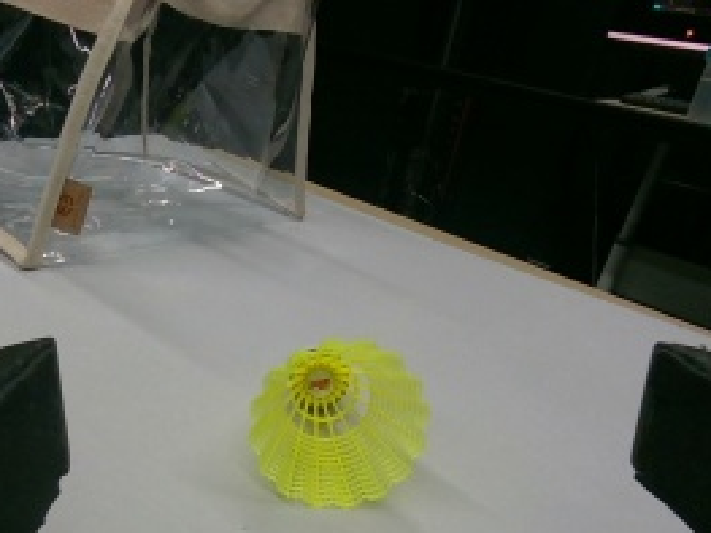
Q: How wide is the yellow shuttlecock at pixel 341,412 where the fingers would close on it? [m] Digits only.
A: 0.067
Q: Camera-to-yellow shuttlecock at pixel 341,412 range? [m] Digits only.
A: 0.251
